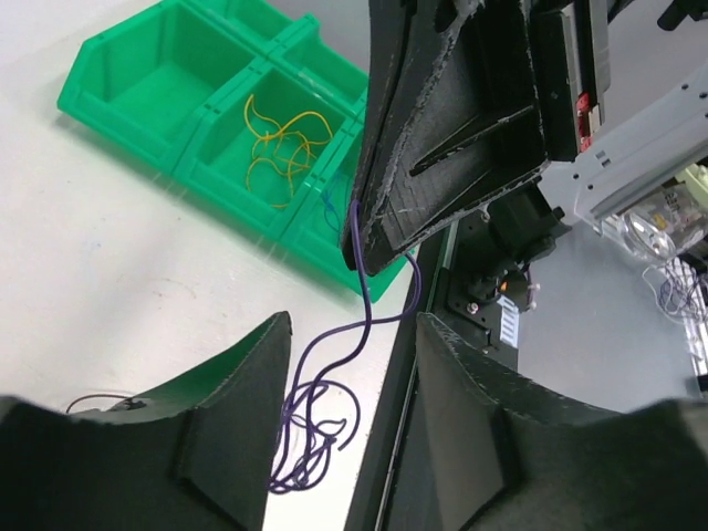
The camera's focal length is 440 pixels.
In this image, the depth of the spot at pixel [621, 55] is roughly 25.1 in.
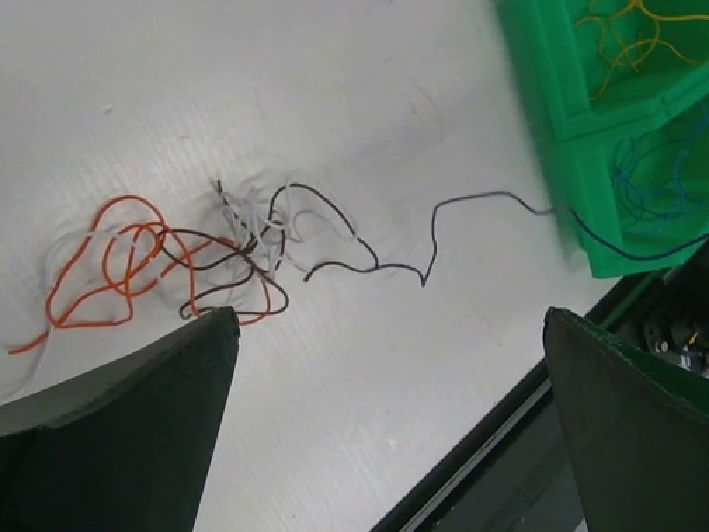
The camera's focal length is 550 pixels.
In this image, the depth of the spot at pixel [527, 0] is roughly 14.4 in.
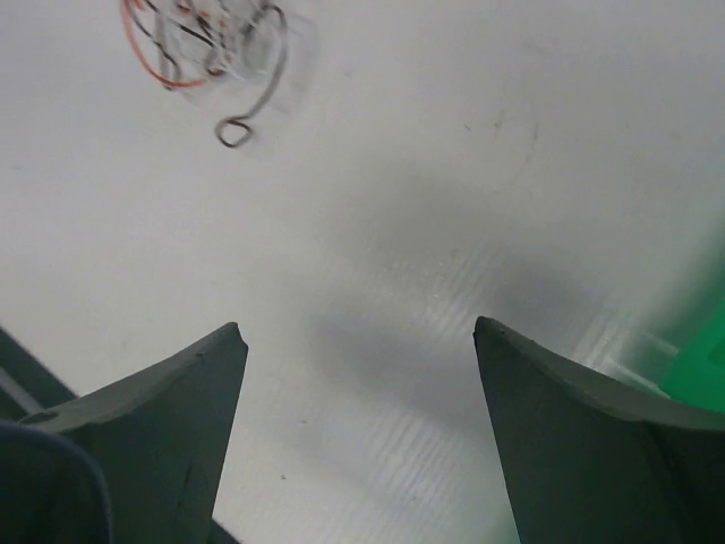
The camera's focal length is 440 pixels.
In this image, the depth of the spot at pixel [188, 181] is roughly 9.4 in.
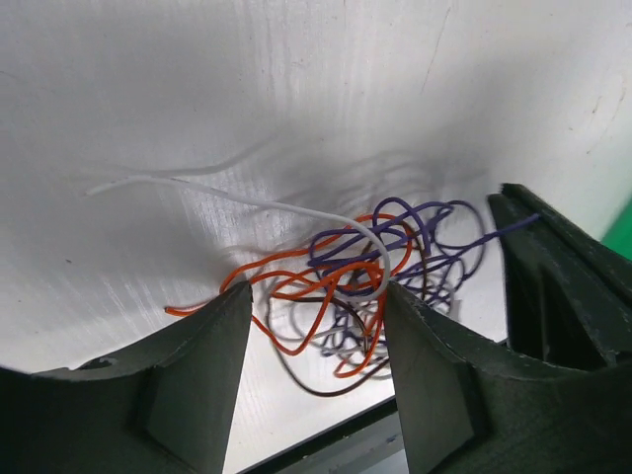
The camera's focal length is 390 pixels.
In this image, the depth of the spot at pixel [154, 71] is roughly 3.4 in.
